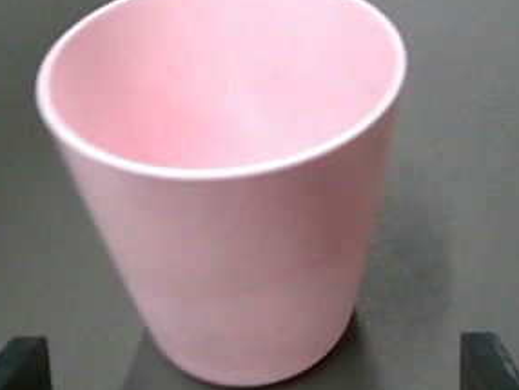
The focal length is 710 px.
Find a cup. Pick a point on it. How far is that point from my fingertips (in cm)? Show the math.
Where the fingertips would meet: pixel (259, 382), depth ~ 16.4 cm
Cup: pixel (218, 107), depth ~ 19.3 cm
Ahead = object depth - fingertip depth = 19.3 - 16.4 = 2.9 cm
Right of the fingertips ~ -1.3 cm
Down from the fingertips ~ -6.5 cm
Distance = sqrt(ahead**2 + right**2 + down**2) = sqrt(2.9**2 + (-1.3)**2 + (-6.5)**2) = 7.2 cm
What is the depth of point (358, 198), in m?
0.143
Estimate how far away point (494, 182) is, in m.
0.234
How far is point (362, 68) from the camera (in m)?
0.167
